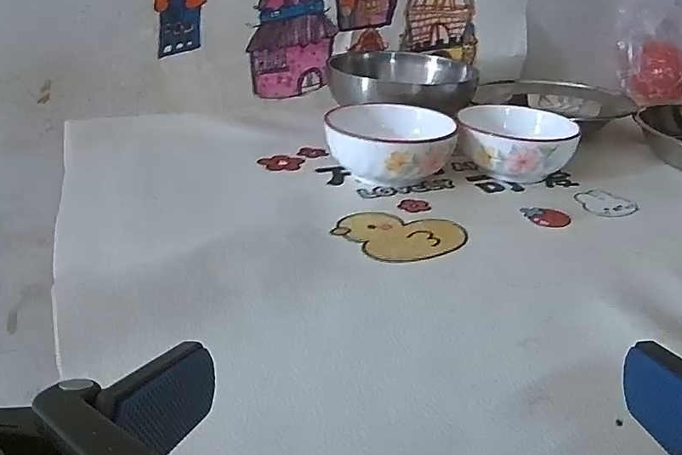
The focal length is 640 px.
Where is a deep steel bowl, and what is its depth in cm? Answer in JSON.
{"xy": [400, 86], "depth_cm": 46.8}
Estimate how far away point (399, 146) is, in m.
0.37
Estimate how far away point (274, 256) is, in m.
0.31
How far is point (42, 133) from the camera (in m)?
0.46
